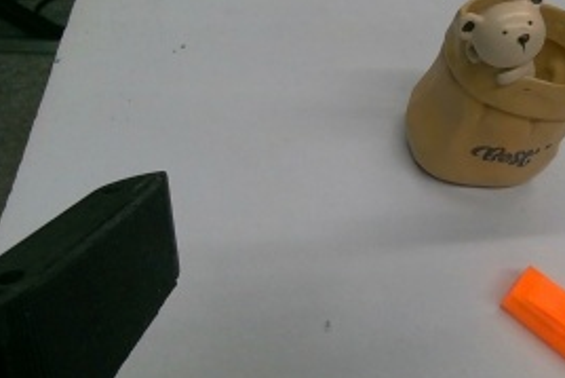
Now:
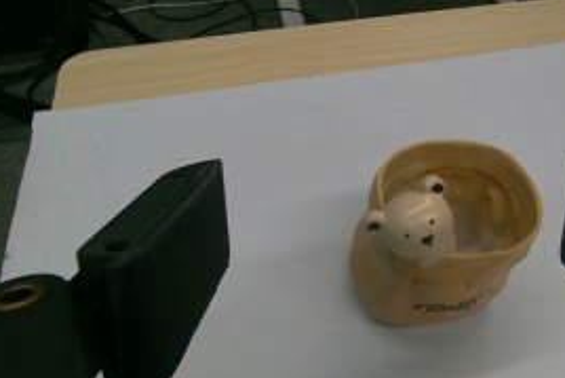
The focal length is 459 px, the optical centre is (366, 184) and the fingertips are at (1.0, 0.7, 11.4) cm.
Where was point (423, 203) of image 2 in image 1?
[521, 9]
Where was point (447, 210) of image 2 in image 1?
[542, 23]
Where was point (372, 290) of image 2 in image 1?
[429, 134]
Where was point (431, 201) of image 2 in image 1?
[528, 9]
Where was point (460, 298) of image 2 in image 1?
[521, 146]
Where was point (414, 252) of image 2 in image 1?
[504, 54]
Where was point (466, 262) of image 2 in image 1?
[543, 90]
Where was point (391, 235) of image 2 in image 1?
[485, 35]
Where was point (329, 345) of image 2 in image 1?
[377, 187]
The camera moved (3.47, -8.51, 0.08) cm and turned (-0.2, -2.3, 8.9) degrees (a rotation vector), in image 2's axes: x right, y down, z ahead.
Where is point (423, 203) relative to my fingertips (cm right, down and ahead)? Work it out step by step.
In image 1: (521, 9)
Lens distortion: small
With the camera's turn undone = (521, 9) rotated by (0.2, 2.3, -8.9) degrees = (512, -19)
Parallax in y = -19 − 203 = -222 px
Pixels from centre = -19 − 184 = -203 px
Depth = (focal length × move down − pixels from centre × move ahead) / parallax = (459 × (-8.51) − (-203) × 0.08) / (-222) = (-3906.09 − (-16.24)) / (-222) = -3889.85 / (-222) = 17.5 cm
Right of the camera = (x − centre x) × depth / focal length = (423 − 366) × 17.5 / 459 = 2.2 cm
Down from the camera = (y − centre y) × depth / focal length = (203 − 184) × 17.5 / 459 = 0.7 cm
Offset = (right, down, depth) − fingertips = (2.2, 0.7, 17.5) − (1.0, 0.7, 11.4) = (1.2, 0.0, 6.1) cm
Between the fingers? no
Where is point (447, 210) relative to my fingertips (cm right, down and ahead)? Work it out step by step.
In image 1: (542, 23)
Lens distortion: small
With the camera's turn undone = (542, 23) rotated by (0.2, 2.3, -8.9) degrees = (536, -8)
Parallax in y = -8 − 210 = -218 px
Pixels from centre = -8 − 184 = -192 px
Depth = (focal length × move down − pixels from centre × move ahead) / parallax = (459 × (-8.51) − (-192) × 0.08) / (-218) = (-3906.09 − (-15.36)) / (-218) = -3890.73 / (-218) = 17.8 cm
Right of the camera = (x − centre x) × depth / focal length = (447 − 366) × 17.8 / 459 = 3.1 cm
Down from the camera = (y − centre y) × depth / focal length = (210 − 184) × 17.8 / 459 = 1.0 cm
Offset = (right, down, depth) − fingertips = (3.1, 1.0, 17.8) − (1.0, 0.7, 11.4) = (2.1, 0.3, 6.4) cm
Between the fingers? no
